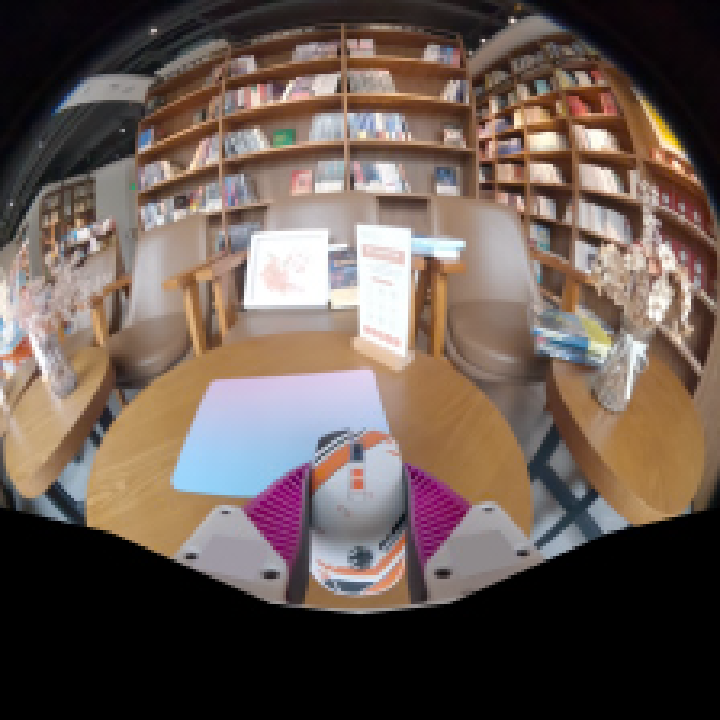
Q: Please compare pixel <335, 345> and pixel <441, 178> and say which is nearer to the camera.
A: pixel <335, 345>
Q: what depth is pixel <178, 544> at
In cm, please. Leave out the unit.
A: 18.3
Q: what is distance between pixel <361, 364> and pixel <146, 432>
In cm, please. Leave out the unit.
A: 35.7
